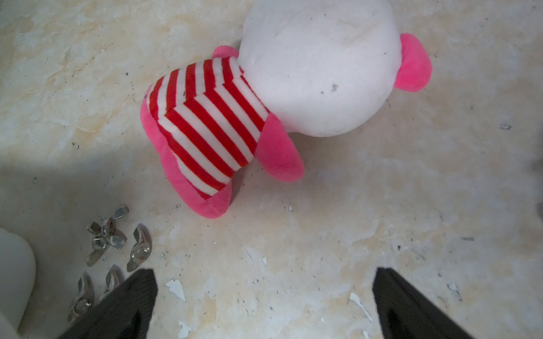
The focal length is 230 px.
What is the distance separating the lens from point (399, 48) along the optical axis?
0.467 ft

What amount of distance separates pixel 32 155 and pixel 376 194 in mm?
348

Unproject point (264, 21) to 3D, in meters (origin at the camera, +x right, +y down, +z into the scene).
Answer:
(-0.004, -0.088, 0.142)

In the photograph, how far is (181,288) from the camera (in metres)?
0.20

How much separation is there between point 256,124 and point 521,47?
0.23m

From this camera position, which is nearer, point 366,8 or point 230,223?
point 366,8

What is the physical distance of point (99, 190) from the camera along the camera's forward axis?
21.8 cm

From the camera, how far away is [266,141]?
15.7 centimetres

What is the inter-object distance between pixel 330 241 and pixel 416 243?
6.0 cm

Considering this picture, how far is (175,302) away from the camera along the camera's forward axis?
7.62 inches

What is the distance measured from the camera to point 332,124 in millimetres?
149

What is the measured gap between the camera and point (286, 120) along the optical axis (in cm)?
15.5

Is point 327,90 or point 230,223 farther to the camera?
point 230,223

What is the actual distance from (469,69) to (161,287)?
0.31m

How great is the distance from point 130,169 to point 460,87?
0.979 feet

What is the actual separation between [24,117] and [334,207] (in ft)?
1.15

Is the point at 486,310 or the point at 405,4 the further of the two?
the point at 405,4

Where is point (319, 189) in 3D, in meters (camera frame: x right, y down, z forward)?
(0.039, 0.014, 0.195)

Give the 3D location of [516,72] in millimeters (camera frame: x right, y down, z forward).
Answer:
(195, -73, 196)

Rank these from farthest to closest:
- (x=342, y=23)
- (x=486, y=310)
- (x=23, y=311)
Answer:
(x=23, y=311) > (x=486, y=310) > (x=342, y=23)

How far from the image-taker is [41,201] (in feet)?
0.74

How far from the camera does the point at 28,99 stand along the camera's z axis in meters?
0.25

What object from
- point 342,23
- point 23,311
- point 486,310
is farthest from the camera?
point 23,311
